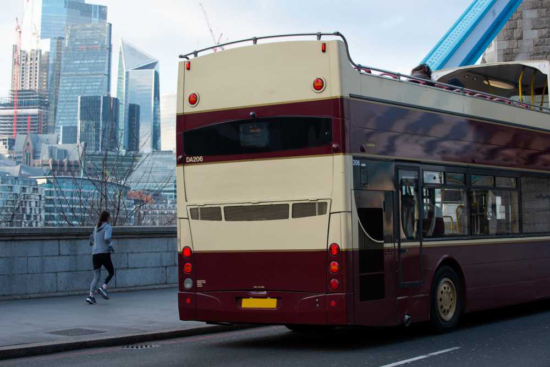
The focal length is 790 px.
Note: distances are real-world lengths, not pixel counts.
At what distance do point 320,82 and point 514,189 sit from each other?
4651 millimetres

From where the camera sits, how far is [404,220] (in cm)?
958

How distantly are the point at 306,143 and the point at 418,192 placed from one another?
189cm

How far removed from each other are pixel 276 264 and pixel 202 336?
290cm

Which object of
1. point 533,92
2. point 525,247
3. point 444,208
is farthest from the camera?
point 533,92

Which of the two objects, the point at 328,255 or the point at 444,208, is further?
the point at 444,208

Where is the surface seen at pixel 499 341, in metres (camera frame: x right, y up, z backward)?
(2.72, -1.92, -9.51)

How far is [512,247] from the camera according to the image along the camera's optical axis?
11.9 m

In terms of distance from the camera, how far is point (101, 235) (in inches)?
588

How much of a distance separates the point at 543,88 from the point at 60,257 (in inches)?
400

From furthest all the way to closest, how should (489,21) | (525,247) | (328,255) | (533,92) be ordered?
(489,21)
(533,92)
(525,247)
(328,255)

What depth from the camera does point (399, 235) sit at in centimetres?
943

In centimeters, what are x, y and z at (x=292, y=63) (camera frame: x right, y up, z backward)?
(20, 139, -905)

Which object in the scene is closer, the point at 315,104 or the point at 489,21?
the point at 315,104

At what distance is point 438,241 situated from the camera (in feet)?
33.4

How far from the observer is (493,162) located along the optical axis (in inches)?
454

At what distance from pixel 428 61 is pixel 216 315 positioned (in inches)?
835

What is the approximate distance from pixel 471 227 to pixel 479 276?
28.4 inches

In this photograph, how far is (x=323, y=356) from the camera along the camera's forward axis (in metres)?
8.59

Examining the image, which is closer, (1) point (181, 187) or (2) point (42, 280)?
(1) point (181, 187)

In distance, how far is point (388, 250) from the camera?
922 centimetres

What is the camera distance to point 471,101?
11227mm

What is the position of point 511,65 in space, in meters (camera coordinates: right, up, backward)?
(4.41, 2.20, -14.64)
